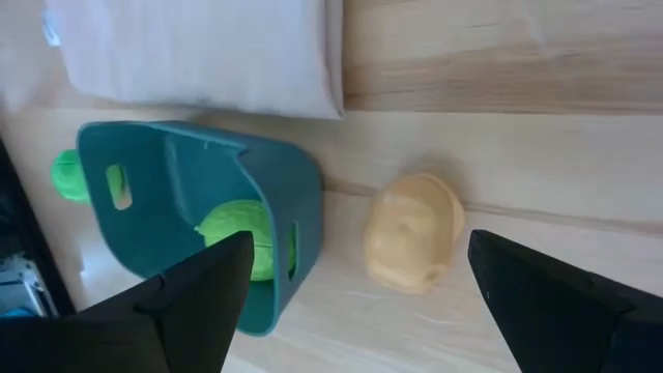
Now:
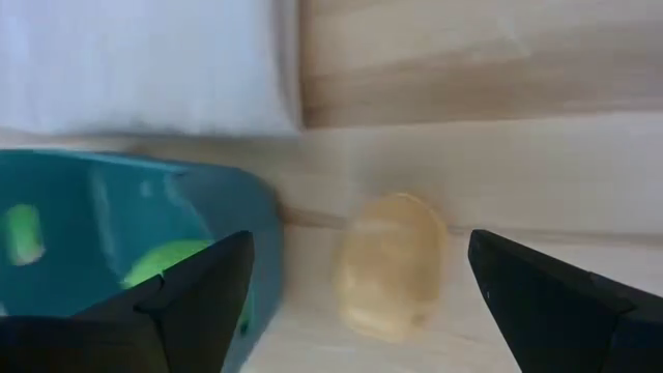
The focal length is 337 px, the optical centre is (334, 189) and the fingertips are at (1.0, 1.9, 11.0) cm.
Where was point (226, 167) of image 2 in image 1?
[279, 142]
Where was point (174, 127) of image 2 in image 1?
[235, 106]
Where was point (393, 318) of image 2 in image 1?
[408, 275]
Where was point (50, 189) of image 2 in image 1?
[133, 152]
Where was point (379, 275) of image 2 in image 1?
[400, 241]
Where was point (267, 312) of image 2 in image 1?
[309, 261]
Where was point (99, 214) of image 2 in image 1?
[172, 173]
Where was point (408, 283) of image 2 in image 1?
[424, 248]
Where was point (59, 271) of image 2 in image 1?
[143, 217]
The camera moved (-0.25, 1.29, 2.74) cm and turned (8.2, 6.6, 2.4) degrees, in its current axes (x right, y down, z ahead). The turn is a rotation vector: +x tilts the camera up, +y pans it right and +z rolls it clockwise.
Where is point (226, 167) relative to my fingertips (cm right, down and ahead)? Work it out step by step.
Match in image 1: (279, 142)
Lens distortion: small
Corrected for the turn = (279, 142) rotated by (-8.2, -6.6, -2.4) degrees = (238, 193)
Disparity in y = 193 - 167 = 26 px
Pixels from centre = 193 - 189 = 4 px
Depth = (focal length × move down - pixels from centre × move ahead) / disparity = (337 × 1.29 - 4 × 2.74) / 26 = (434.73 - 10.96) / 26 = 423.77 / 26 = 16.3 cm
Right of the camera = (x - centre x) × depth / focal length = (226 - 334) × 16.3 / 337 = -5.2 cm
Down from the camera = (y - centre y) × depth / focal length = (167 - 189) × 16.3 / 337 = -1.1 cm
Offset = (right, down, depth) - fingertips = (-5.2, -1.1, 16.3) - (1.0, 1.9, 11.0) = (-6.2, -3.0, 5.3) cm
Between the fingers? no
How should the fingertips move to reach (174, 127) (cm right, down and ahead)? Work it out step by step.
Match in image 1: (235, 106)
Lens distortion: small
Corrected for the turn = (235, 106) rotated by (-8.2, -6.6, -2.4) degrees = (192, 158)
Disparity in y = 158 - 127 = 31 px
Pixels from centre = 158 - 189 = -31 px
Depth = (focal length × move down - pixels from centre × move ahead) / disparity = (337 × 1.29 - (-31) × 2.74) / 31 = (434.73 - (-84.94)) / 31 = 519.67 / 31 = 16.8 cm
Right of the camera = (x - centre x) × depth / focal length = (174 - 334) × 16.8 / 337 = -8.0 cm
Down from the camera = (y - centre y) × depth / focal length = (127 - 189) × 16.8 / 337 = -3.1 cm
Offset = (right, down, depth) - fingertips = (-8.0, -3.1, 16.8) - (1.0, 1.9, 11.0) = (-9.0, -5.0, 5.8) cm
Between the fingers? no
